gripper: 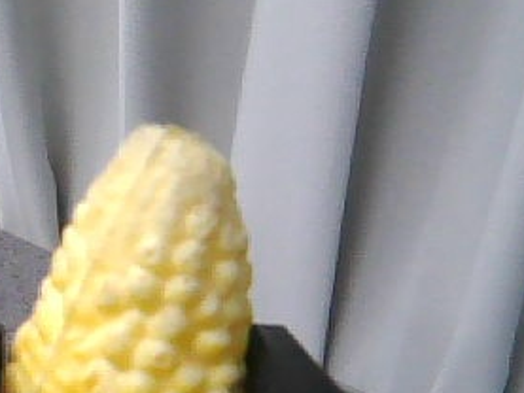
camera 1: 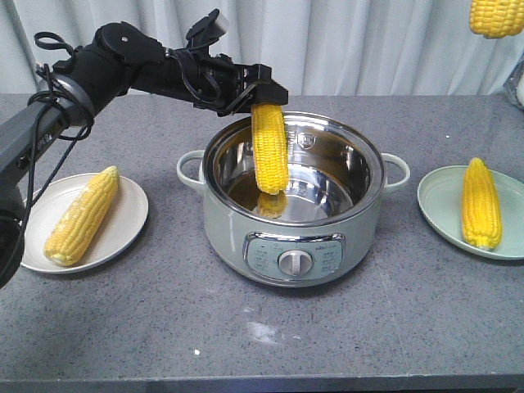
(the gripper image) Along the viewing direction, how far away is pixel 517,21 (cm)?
It's 54.1 cm away.
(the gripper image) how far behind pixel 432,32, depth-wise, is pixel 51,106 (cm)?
I'd say 16.7 cm.
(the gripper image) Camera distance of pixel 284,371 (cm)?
10.4 cm from the camera.
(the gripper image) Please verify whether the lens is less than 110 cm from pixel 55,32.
yes
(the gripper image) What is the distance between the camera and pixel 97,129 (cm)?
I'd estimate 72.7 cm.
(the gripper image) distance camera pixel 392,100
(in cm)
60.0 cm.
